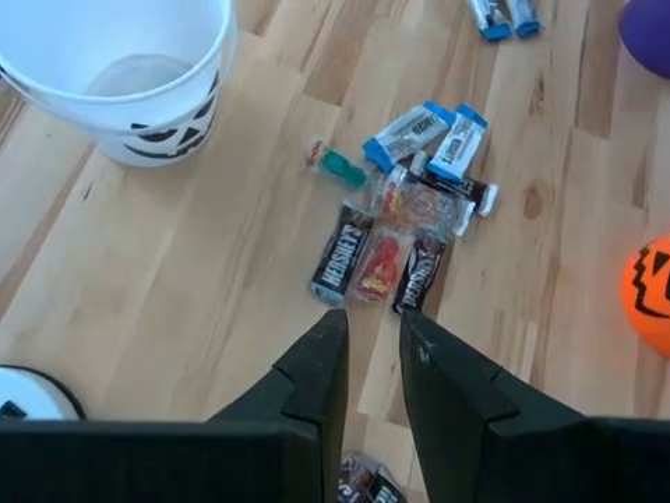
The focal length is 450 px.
more distant of the spot at [531, 336] / the spot at [469, 404]: spot at [531, 336]
estimated depth of the spot at [191, 90] (cm): 29
the spot at [172, 169] → the spot at [191, 90] length (cm): 10
the spot at [172, 169] camera depth (cm): 38
